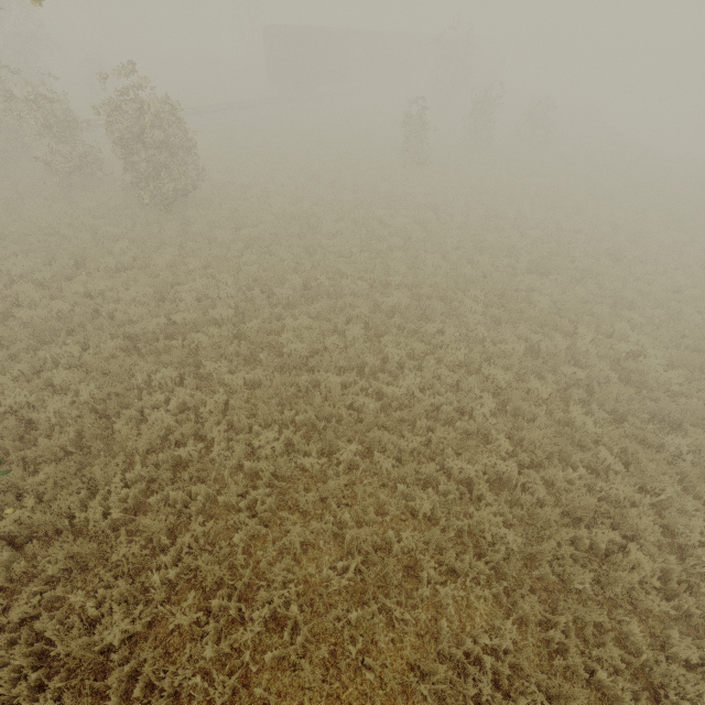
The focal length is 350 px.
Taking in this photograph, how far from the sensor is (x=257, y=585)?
5.48 meters

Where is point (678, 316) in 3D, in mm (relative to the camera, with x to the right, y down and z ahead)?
(10172, -1119, 11016)

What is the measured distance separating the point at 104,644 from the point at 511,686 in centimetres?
553

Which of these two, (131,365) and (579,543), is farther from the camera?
(131,365)

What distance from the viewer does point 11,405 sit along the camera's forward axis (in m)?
7.10

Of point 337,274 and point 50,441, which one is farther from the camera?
point 337,274

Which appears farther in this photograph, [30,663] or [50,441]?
[50,441]

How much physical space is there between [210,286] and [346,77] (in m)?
34.5

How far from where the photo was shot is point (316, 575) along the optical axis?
17.7 feet

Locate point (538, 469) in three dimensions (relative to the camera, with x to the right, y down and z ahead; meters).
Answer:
(3.82, 2.41, 7.25)

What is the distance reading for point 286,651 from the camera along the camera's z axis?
15.6ft

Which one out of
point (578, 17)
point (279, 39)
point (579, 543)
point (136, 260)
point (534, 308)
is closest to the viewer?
point (579, 543)

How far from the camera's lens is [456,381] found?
29.0 ft

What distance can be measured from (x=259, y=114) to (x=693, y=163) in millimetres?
32722

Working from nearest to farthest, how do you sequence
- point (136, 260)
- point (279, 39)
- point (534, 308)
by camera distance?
point (534, 308), point (136, 260), point (279, 39)

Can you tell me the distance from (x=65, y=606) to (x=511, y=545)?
6799 mm

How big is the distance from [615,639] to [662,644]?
706 mm

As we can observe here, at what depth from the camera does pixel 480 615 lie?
539cm

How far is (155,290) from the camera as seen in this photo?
1018 cm

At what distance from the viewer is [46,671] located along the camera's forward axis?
461 centimetres

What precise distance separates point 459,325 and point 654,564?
21.6 feet
